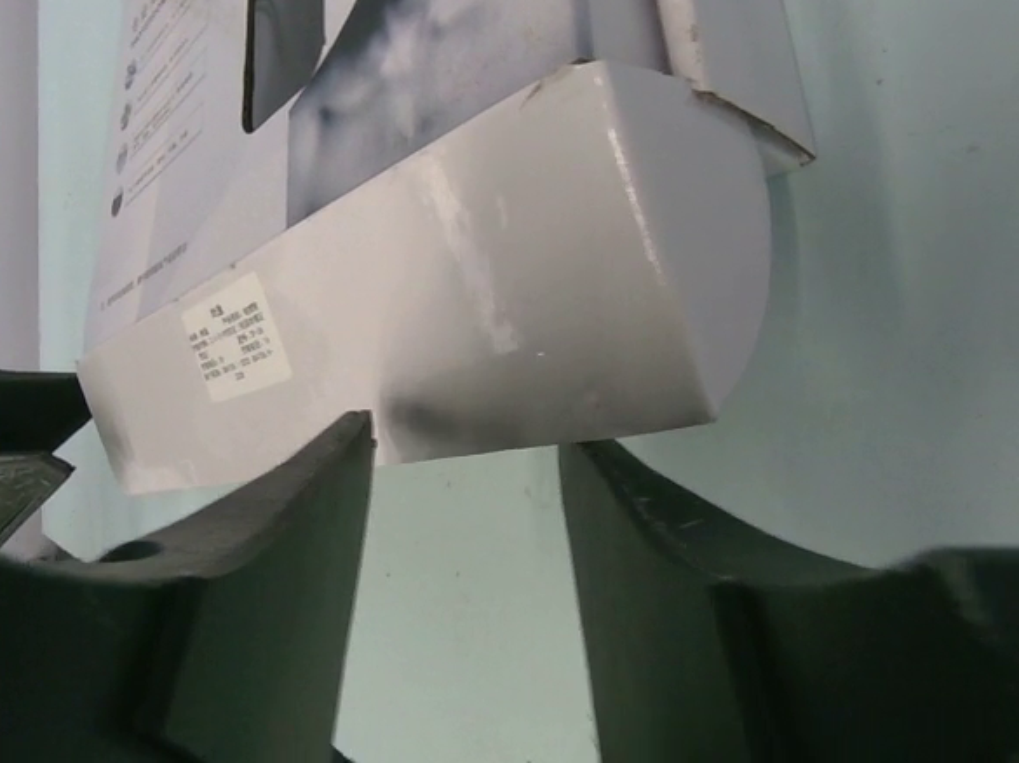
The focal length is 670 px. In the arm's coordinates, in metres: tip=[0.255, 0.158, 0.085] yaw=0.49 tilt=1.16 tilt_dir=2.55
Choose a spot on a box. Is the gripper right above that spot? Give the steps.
Box: pixel (452, 213)
Spot straight below the gripper: (477, 432)
Gap right in the picture: about 0.013 m (measured parallel to the ground, though from here the point appears left of the landing spot)
Gap up in the picture: about 0.044 m
Picture right, in the arm's axes = (cos(yaw), sin(yaw)) = (cos(0.49), sin(0.49)) = (0.882, 0.471)
Picture up, in the arm's axes = (-sin(yaw), cos(yaw)) = (-0.471, 0.882)
Move = gap right * picture right + gap up * picture up = 0.013 * (0.882, 0.471) + 0.044 * (-0.471, 0.882) = (-0.009, 0.045) m
Goal = tip + move = (0.255, 0.158) + (-0.009, 0.045) = (0.246, 0.203) m
Distance to move = sqrt((-0.009)^2 + 0.045^2) = 0.046 m
Lined up (within 0.02 m)? 0.046 >= 0.02, so no
